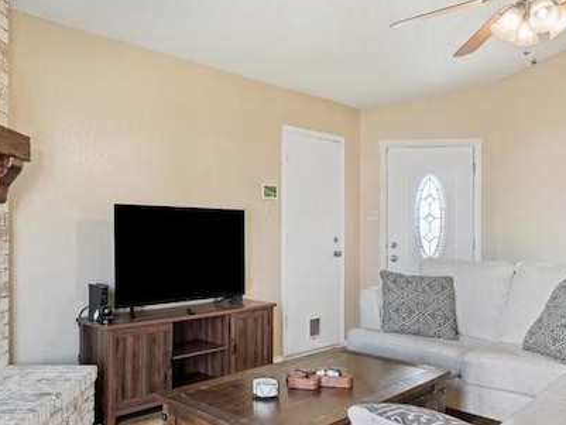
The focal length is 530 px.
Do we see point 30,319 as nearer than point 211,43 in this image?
Yes

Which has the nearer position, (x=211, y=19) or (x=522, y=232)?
(x=211, y=19)

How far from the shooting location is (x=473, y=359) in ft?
10.2

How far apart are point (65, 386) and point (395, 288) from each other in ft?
7.40

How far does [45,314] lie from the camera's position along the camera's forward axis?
2997mm

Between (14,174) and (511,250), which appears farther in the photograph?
(511,250)

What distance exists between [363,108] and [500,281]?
2393mm

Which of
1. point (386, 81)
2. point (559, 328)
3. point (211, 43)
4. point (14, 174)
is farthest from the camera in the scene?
point (386, 81)

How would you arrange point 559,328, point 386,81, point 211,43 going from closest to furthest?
point 559,328
point 211,43
point 386,81

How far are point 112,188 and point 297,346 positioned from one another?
222cm

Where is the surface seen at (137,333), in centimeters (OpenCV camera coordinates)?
(-85, 71, 298)

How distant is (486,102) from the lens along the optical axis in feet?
16.4

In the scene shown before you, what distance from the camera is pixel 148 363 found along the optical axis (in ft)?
9.95

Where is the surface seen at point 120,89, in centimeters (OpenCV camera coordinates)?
(-107, -81, 348)

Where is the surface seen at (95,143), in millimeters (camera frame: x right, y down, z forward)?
(-1197, -437, 3320)

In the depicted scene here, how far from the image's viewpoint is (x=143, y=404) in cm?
300

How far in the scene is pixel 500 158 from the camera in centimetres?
491

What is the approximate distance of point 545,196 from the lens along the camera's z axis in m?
4.57

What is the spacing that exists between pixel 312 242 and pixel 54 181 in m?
2.46

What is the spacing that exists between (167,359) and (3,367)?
0.92 metres

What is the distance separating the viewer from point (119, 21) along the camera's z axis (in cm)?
320

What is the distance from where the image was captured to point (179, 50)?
3.71 metres

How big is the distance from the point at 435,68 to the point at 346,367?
280 cm
